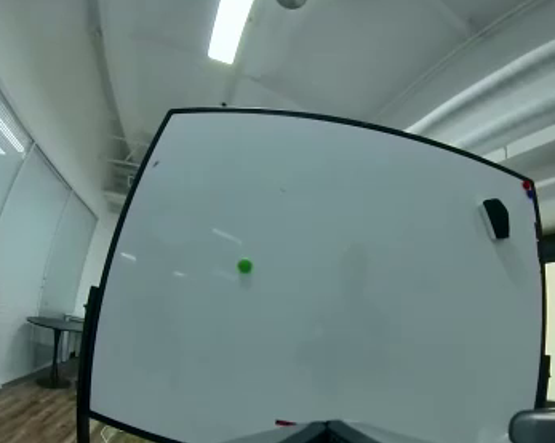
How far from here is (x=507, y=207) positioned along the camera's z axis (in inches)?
21.17

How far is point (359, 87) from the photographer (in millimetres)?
1851

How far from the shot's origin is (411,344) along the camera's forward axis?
410 mm

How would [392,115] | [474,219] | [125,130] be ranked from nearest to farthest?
[474,219], [392,115], [125,130]

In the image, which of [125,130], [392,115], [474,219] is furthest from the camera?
[125,130]

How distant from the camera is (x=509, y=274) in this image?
1.485 feet

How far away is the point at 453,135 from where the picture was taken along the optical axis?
0.838 m

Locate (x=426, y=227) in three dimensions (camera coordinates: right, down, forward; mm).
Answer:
(354, -1, 524)

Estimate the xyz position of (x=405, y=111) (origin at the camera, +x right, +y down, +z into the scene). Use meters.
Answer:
(0.881, -0.852, 1.633)

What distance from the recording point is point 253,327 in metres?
0.461

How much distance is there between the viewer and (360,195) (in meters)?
0.572

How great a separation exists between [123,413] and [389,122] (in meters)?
2.201

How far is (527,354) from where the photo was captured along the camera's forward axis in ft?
1.160

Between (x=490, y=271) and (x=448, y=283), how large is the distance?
141mm

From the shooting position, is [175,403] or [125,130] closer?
[175,403]

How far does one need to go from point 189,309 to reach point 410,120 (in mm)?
1764

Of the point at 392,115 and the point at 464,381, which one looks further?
the point at 392,115

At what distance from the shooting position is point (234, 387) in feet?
1.346

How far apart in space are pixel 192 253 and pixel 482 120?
106.5 cm

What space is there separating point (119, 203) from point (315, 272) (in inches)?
188.15

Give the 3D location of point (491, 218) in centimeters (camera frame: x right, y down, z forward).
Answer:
(55.4, -4.6, 50.5)

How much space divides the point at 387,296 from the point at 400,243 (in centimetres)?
13.0
